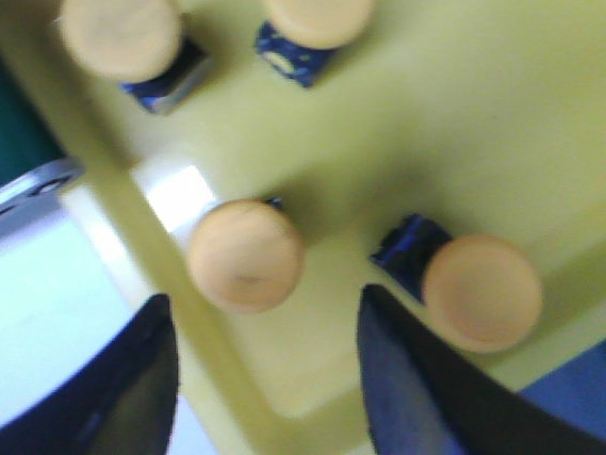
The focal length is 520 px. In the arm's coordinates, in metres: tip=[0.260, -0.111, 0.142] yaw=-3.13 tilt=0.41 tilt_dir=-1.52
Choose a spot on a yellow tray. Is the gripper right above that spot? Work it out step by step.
Yellow tray: at (436, 113)
Going straight down, the gripper lands at: (276, 292)
Error right in the image ~ 0.077 m
Error up in the image ~ 0.072 m
Image right, in the arm's axes = (cos(yaw), sin(yaw)) = (cos(-3.13), sin(-3.13)) = (-1.000, -0.012)
Image up, in the arm's axes = (-sin(yaw), cos(yaw)) = (0.012, -1.000)
Move = error right * image right + error up * image up = 0.077 * (-1.000, -0.012) + 0.072 * (0.012, -1.000) = (-0.076, -0.073) m
New position = tip + move = (0.260, -0.111) + (-0.076, -0.073) = (0.184, -0.184) m
Length of the move = sqrt((-0.076)**2 + (-0.073)**2) = 0.105 m
Lined up (within 0.02 m)? 0.105 >= 0.02, so no
